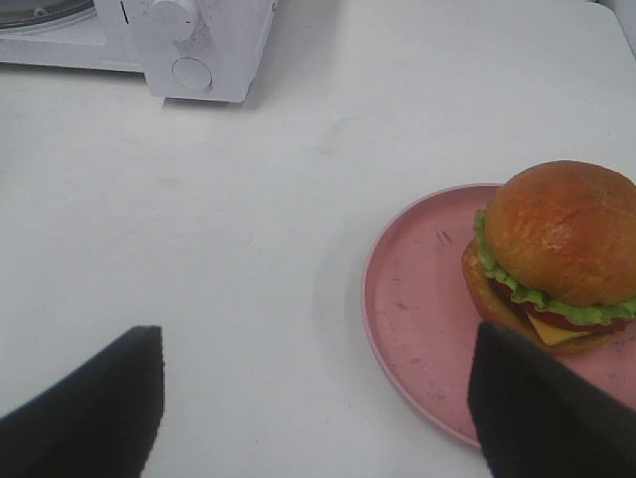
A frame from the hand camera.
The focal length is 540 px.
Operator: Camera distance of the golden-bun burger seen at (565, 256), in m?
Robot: About 0.291m
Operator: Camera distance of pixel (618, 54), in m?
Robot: About 0.586m
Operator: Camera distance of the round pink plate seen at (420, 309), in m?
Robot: About 0.384m
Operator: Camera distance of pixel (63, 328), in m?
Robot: About 0.382m
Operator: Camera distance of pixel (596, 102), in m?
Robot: About 0.536m
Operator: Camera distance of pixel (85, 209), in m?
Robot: About 0.450m
